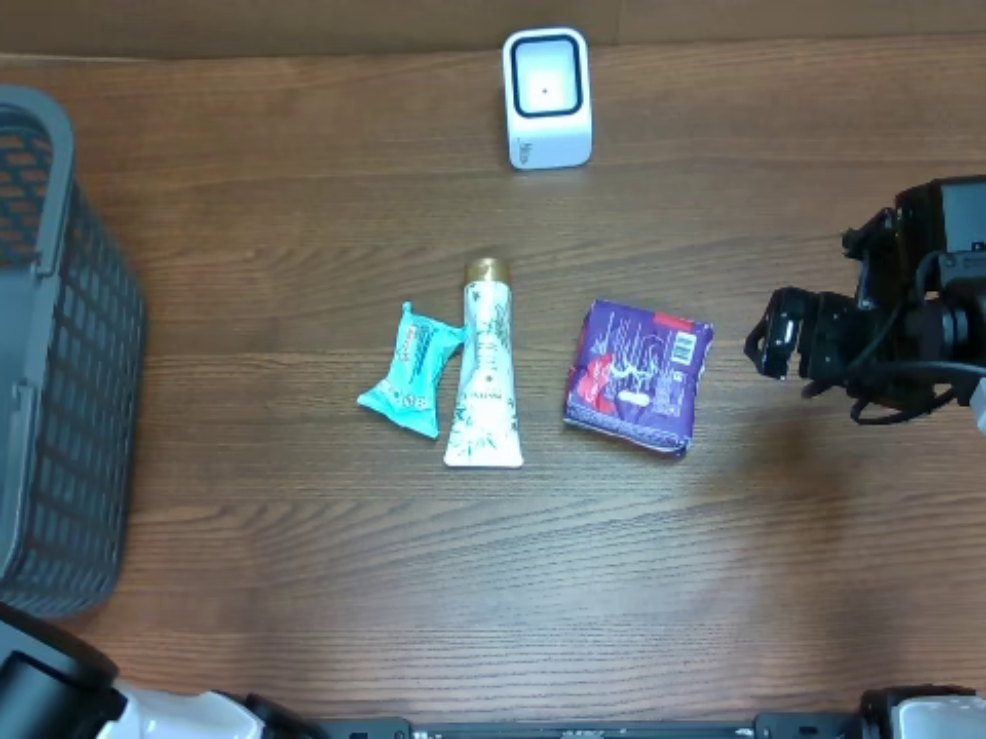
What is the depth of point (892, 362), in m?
0.62
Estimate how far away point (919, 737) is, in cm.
63.5
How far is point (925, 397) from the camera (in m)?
0.69
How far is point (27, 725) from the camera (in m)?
0.45
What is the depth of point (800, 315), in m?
0.69
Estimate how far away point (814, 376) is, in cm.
66.9
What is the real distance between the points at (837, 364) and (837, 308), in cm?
4.0
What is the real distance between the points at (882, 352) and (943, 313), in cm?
11.5
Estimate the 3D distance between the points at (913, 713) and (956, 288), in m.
0.31
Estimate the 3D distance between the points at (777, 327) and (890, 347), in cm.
8.2
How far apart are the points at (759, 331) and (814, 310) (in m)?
0.07
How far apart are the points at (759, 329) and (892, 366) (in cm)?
13.0
